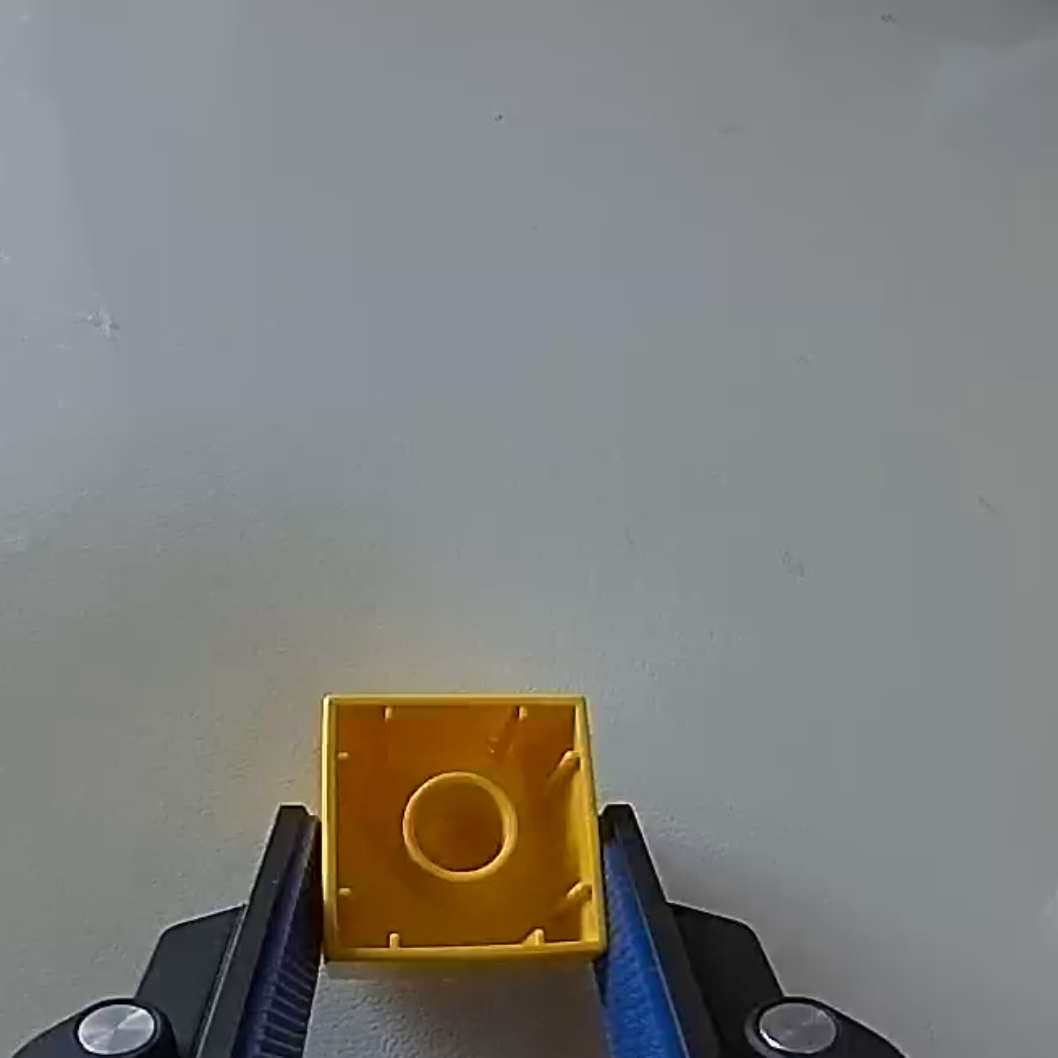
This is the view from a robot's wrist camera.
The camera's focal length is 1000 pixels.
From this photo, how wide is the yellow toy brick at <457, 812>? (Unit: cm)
3.2
